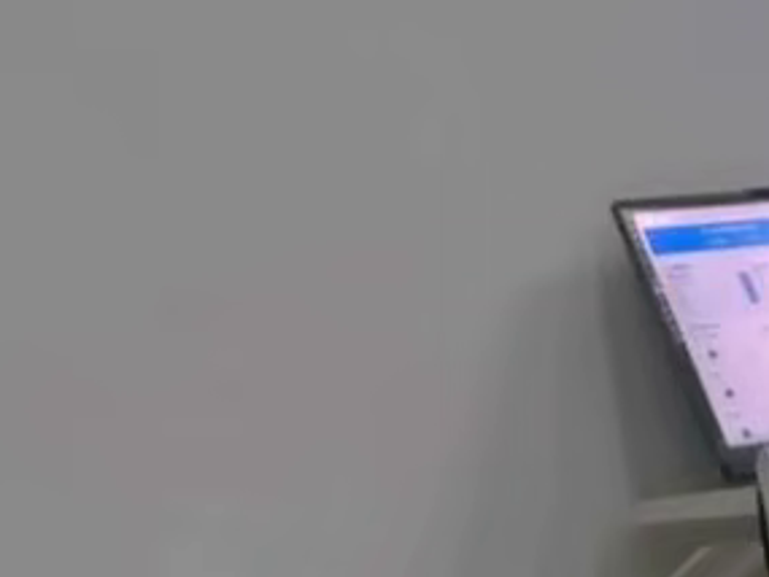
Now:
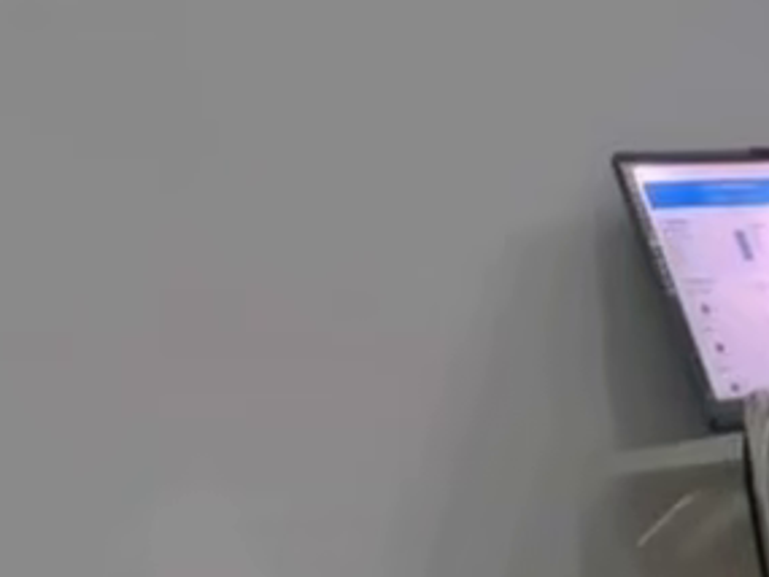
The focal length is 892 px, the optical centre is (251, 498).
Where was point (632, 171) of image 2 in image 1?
[633, 217]
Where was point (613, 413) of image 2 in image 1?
[625, 461]
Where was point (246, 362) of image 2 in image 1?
[254, 428]
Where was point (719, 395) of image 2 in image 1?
[730, 441]
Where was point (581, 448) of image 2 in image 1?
[594, 498]
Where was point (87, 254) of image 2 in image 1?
[93, 329]
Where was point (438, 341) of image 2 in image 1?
[445, 397]
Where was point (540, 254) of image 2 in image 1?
[544, 305]
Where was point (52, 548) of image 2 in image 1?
out of view
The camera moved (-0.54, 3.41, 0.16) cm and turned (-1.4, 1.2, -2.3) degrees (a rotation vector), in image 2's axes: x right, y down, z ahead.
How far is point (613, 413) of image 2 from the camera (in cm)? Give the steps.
In image 1: (625, 461)
Lens distortion: small
Corrected for the turn = (625, 461) rotated by (1.4, -1.2, 2.3) degrees = (605, 454)
Parallax in y = 454 - 413 = 41 px
Pixels from centre = 454 - 498 = -44 px
Depth = (focal length * move down - pixels from centre * move ahead) / parallax = (892 * 3.41 - (-44) * 0.16) / 41 = (3041.72 - (-7.04)) / 41 = 3048.76 / 41 = 74.4 cm
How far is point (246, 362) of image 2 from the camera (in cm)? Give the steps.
In image 1: (254, 428)
Lens distortion: small
Corrected for the turn = (254, 428) rotated by (1.4, -1.2, 2.3) degrees = (239, 406)
Parallax in y = 406 - 362 = 44 px
Pixels from centre = 406 - 498 = -92 px
Depth = (focal length * move down - pixels from centre * move ahead) / parallax = (892 * 3.41 - (-92) * 0.16) / 44 = (3041.72 - (-14.72)) / 44 = 3056.44 / 44 = 69.5 cm
